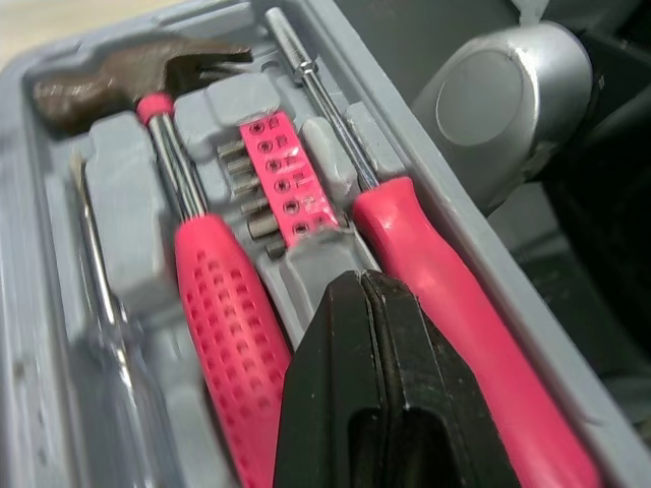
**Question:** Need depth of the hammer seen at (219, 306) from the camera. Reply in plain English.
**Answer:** I'd estimate 9.7 centimeters.

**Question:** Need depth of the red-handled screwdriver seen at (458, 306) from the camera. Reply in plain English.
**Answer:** I'd estimate 9.5 centimeters.

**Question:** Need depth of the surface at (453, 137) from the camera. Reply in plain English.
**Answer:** I'd estimate 26.8 centimeters.

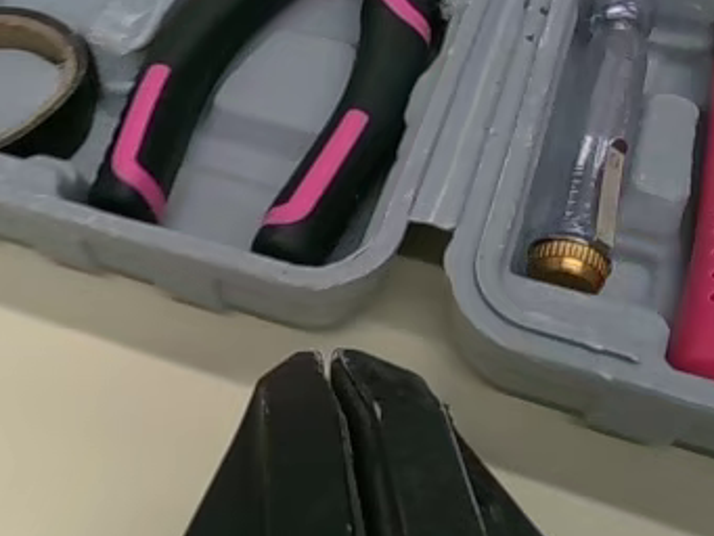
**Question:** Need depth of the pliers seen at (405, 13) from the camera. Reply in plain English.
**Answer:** I'd estimate 16.4 centimeters.

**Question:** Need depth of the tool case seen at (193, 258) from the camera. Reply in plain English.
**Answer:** I'd estimate 13.1 centimeters.

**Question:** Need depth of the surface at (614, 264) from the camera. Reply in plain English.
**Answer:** I'd estimate 14.8 centimeters.

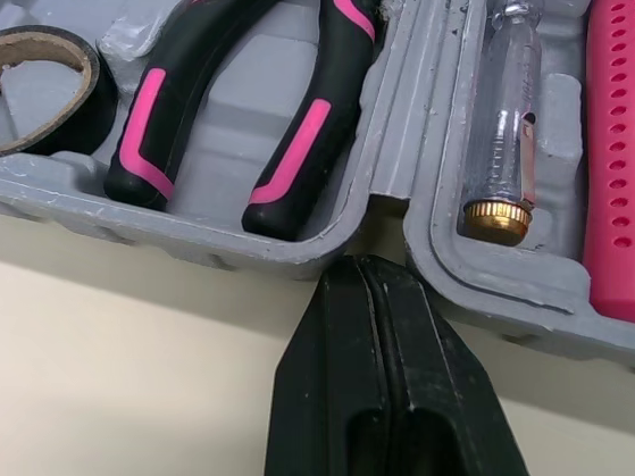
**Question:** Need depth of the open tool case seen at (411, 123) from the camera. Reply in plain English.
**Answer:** I'd estimate 9.2 centimeters.

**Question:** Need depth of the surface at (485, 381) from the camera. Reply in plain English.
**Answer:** I'd estimate 6.5 centimeters.

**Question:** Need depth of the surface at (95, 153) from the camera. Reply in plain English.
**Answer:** I'd estimate 11.0 centimeters.

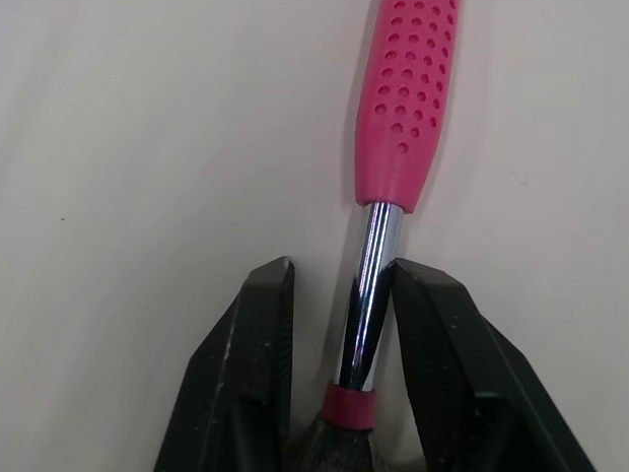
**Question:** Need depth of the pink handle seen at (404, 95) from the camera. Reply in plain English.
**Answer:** I'd estimate 9.7 centimeters.

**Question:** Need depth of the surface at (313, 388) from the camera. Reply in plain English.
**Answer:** I'd estimate 9.5 centimeters.

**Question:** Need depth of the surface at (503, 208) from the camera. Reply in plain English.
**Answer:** I'd estimate 10.4 centimeters.

